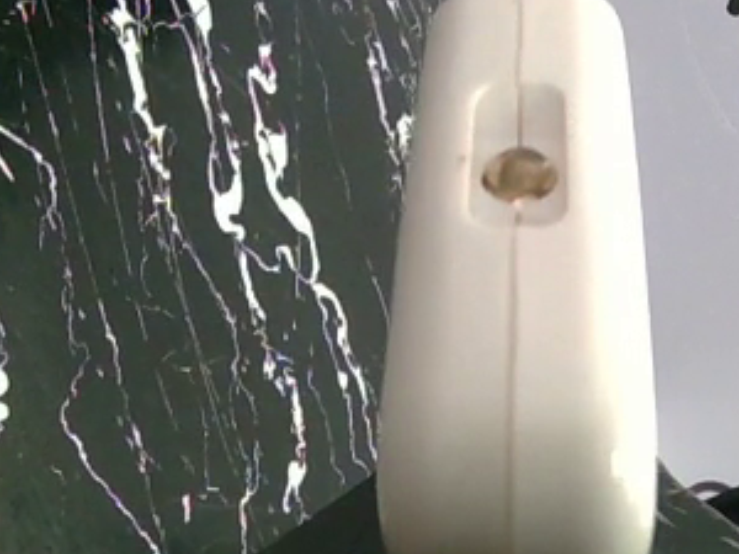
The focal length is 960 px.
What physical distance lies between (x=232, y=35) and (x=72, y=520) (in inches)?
7.79

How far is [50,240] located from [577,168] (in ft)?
0.787

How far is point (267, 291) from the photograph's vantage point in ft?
1.221

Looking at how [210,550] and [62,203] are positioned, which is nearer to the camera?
[62,203]

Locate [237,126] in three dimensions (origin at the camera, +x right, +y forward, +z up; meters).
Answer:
(-0.048, 0.376, 0.056)

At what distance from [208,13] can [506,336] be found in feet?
1.117

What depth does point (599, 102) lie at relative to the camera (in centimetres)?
6.9

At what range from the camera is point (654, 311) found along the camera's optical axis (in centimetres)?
80.1

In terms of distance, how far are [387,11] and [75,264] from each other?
0.975 ft

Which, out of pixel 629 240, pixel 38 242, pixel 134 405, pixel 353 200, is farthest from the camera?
pixel 353 200

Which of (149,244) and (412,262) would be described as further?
(149,244)

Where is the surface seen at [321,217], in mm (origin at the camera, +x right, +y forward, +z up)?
(-19, 421, 25)

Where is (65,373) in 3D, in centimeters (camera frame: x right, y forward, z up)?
(-8.1, 27.6, -2.6)

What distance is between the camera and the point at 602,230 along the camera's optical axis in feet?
0.199

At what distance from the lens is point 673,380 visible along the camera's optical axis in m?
0.803

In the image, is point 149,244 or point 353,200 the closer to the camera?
point 149,244

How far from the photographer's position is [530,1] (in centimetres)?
7.6

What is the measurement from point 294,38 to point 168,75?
0.098 metres

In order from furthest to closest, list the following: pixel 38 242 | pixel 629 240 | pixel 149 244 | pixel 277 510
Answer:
pixel 277 510 > pixel 149 244 > pixel 38 242 > pixel 629 240

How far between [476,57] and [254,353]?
11.47 inches

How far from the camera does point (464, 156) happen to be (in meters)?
0.066

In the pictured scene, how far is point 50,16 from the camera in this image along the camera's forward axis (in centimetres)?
29.9

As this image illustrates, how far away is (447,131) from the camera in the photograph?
0.068 metres
